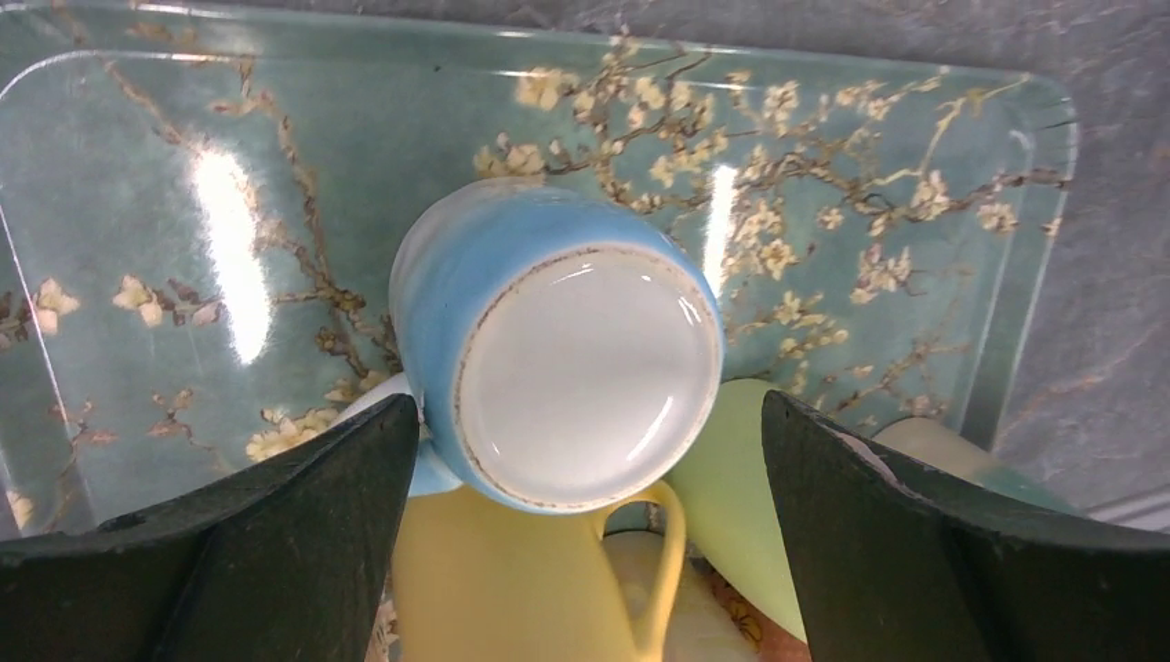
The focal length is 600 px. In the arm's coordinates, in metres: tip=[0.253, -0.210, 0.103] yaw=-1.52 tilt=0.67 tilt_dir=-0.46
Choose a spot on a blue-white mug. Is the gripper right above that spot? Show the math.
Blue-white mug: pixel (558, 330)
Where the gripper would land: (586, 407)
Error right in the picture ≈ -0.010 m
Error up in the picture ≈ 0.024 m
Picture right, in the arm's axes = (cos(yaw), sin(yaw)) = (cos(-1.52), sin(-1.52)) = (0.051, -0.999)
Picture up, in the arm's axes = (-sin(yaw), cos(yaw)) = (0.999, 0.051)
Move = error right × picture right + error up × picture up = -0.010 × (0.051, -0.999) + 0.024 × (0.999, 0.051) = (0.023, 0.011) m
Target = tip + move = (0.253, -0.210) + (0.023, 0.011) = (0.276, -0.199) m
Length of the move = √(0.023² + 0.011²) = 0.025 m
Lined up (within 0.02 m)? 0.025 ≥ 0.02, so no
